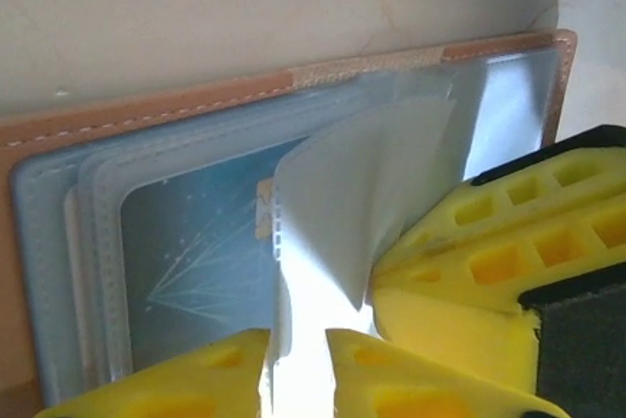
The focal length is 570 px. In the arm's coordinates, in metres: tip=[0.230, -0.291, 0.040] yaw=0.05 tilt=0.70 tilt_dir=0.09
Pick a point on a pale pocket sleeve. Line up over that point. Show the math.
Pale pocket sleeve: at (369, 176)
Spot straight below the gripper: (238, 306)
Offset right in the image ≈ 0.035 m
Offset up in the image ≈ 0.015 m
Image right, in the arm's axes = (cos(yaw), sin(yaw)) = (cos(0.05), sin(0.05)) = (0.999, 0.050)
Image up, in the arm's axes = (-sin(yaw), cos(yaw)) = (-0.050, 0.999)
Move = offset right × image right + offset up × image up = 0.035 × (0.999, 0.050) + 0.015 × (-0.050, 0.999) = (0.034, 0.017) m
Target = tip + move = (0.230, -0.291) + (0.034, 0.017) = (0.264, -0.274) m
Distance to move = √(0.034² + 0.017²) = 0.038 m
Lined up to begin with (within 0.02 m)? 0.038 ≥ 0.02, so no
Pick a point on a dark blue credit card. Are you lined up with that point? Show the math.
Dark blue credit card: at (187, 263)
Spot straight below the gripper: (238, 306)
Offset right in the image ≈ -0.008 m
Offset up in the image ≈ 0.013 m
Image right, in the arm's axes = (cos(yaw), sin(yaw)) = (cos(0.05), sin(0.05)) = (0.999, 0.050)
Image up, in the arm's axes = (-sin(yaw), cos(yaw)) = (-0.050, 0.999)
Move = offset right × image right + offset up × image up = -0.008 × (0.999, 0.050) + 0.013 × (-0.050, 0.999) = (-0.009, 0.013) m
Target = tip + move = (0.230, -0.291) + (-0.009, 0.013) = (0.221, -0.278) m
Distance to move = √((-0.009)² + 0.013²) = 0.016 m
Lined up (within 0.02 m)? 0.016 < 0.02, so yes
